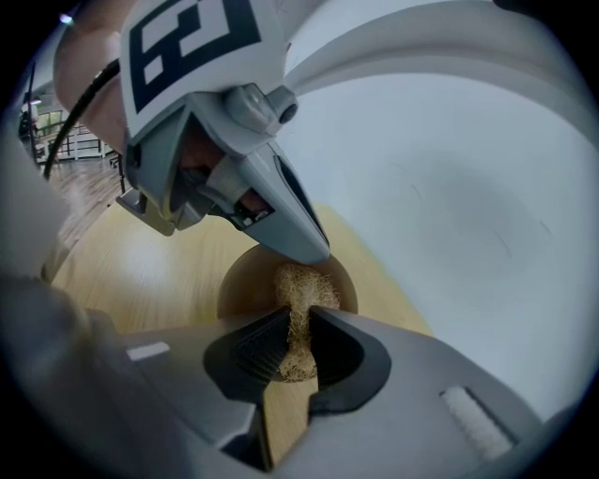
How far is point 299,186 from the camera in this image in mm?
117

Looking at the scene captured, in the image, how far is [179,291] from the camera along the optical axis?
4.59 inches

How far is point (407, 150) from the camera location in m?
0.28

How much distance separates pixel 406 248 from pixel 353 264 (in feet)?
0.46

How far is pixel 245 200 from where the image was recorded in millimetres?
66

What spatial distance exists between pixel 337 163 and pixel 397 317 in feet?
1.76

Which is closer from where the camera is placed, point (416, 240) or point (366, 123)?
point (416, 240)

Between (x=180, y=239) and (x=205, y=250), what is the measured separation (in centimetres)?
4.3

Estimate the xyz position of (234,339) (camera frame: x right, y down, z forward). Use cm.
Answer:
(-3.1, 4.9, 5.4)

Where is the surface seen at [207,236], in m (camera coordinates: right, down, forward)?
(-0.140, 0.000, 0.189)

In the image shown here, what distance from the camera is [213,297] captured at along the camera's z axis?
0.13 metres

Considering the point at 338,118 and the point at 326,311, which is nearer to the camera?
the point at 326,311

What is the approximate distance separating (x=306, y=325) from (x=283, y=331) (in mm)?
20

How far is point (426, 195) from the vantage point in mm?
251

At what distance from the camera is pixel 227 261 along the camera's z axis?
0.17 meters

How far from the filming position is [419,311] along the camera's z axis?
23.5cm

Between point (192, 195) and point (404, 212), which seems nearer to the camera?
point (192, 195)

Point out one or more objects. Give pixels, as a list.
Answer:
- bowl (245, 280)
